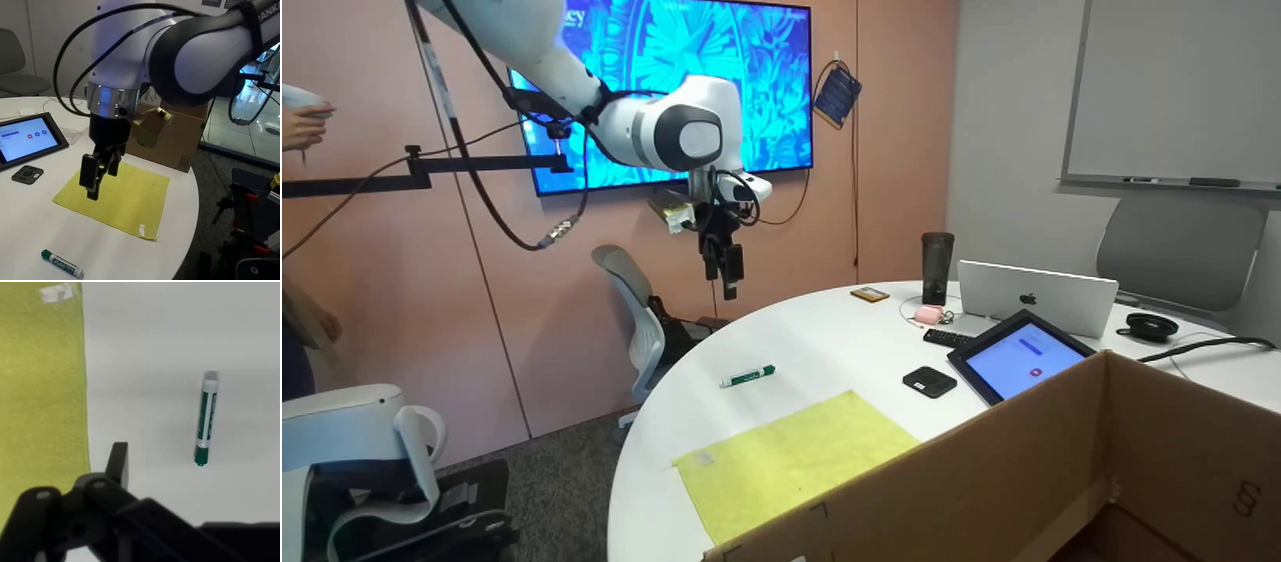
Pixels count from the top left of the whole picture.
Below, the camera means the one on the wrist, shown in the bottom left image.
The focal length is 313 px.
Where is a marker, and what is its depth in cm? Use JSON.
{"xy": [206, 419], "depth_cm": 42.0}
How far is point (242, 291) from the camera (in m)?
0.37
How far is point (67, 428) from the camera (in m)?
0.40
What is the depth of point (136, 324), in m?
0.37
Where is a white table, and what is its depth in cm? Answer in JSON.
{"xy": [276, 392], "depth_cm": 42.1}
